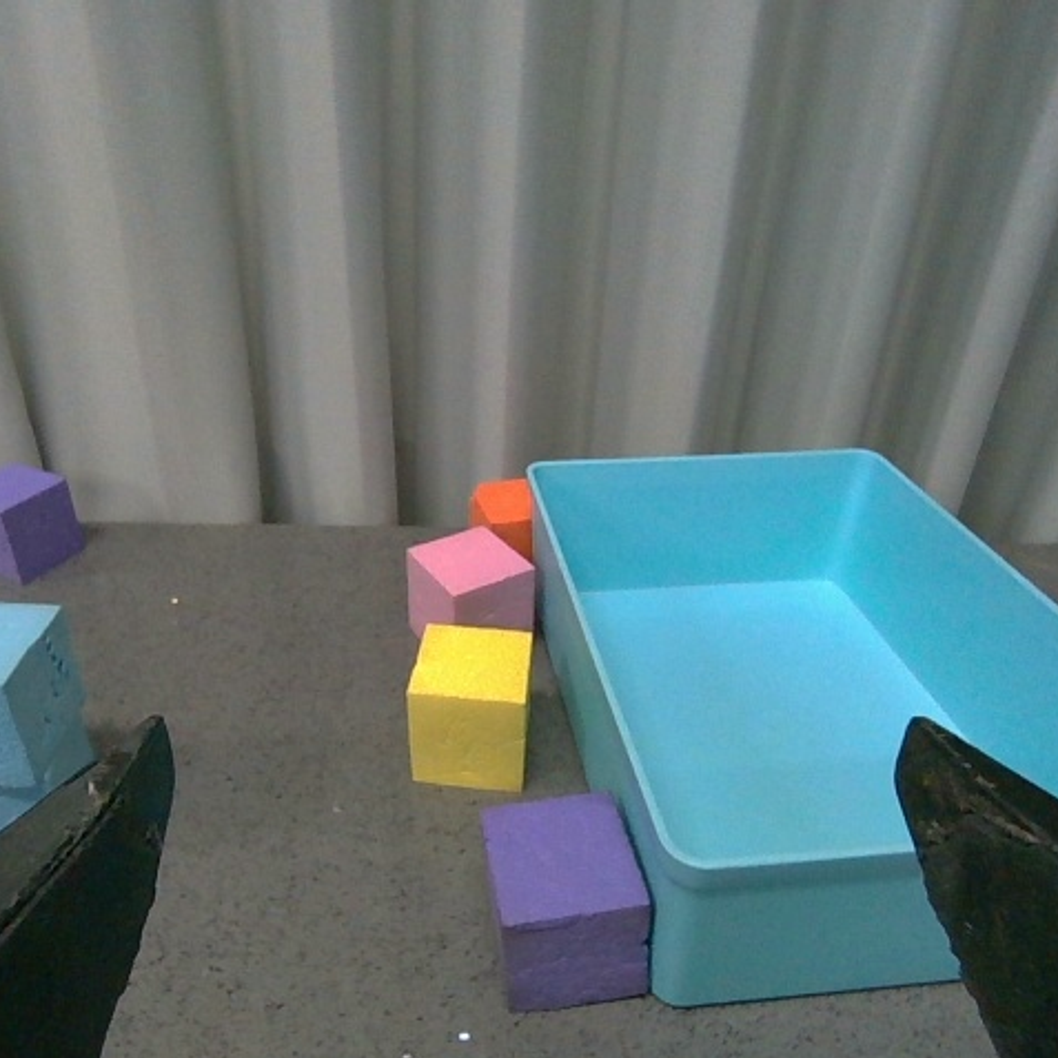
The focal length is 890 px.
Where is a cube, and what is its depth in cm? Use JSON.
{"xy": [564, 875], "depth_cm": 34.8}
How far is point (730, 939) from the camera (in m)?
0.332
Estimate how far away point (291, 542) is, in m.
0.696
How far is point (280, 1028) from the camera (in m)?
0.357
